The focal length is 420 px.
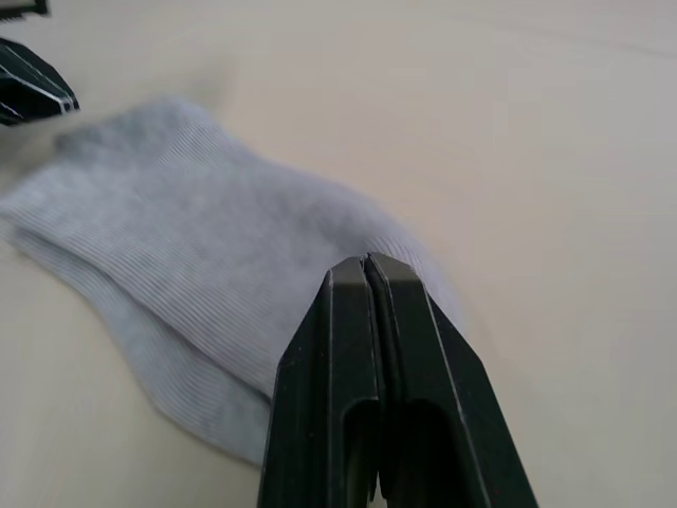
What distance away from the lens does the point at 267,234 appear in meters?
0.135

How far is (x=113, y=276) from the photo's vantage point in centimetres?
14.1

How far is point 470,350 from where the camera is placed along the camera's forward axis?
0.063m

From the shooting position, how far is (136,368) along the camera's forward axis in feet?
0.405

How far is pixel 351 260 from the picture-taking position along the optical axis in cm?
8.9

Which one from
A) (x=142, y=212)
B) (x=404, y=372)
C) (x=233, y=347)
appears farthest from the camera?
(x=142, y=212)

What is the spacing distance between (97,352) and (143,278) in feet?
0.089

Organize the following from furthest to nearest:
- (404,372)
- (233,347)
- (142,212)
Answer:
(142,212) > (233,347) > (404,372)

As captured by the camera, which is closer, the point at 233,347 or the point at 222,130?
the point at 233,347

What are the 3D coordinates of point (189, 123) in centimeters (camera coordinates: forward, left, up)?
(18.8, 6.7, 5.8)

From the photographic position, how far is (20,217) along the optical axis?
0.540 feet

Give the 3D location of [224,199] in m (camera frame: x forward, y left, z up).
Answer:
(0.154, 0.042, 0.019)

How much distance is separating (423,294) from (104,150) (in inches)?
6.92

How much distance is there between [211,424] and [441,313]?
74 mm

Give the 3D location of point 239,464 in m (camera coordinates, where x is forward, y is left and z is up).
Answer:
(0.102, 0.024, -0.053)

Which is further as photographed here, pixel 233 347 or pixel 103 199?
pixel 103 199

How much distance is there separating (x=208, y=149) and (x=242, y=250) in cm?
6.8

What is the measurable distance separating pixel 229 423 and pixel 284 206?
2.70 inches

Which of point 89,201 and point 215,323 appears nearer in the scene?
point 215,323

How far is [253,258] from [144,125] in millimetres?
106

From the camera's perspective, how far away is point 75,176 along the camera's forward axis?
7.01 inches

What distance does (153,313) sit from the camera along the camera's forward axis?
0.131 m

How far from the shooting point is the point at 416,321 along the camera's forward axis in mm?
65
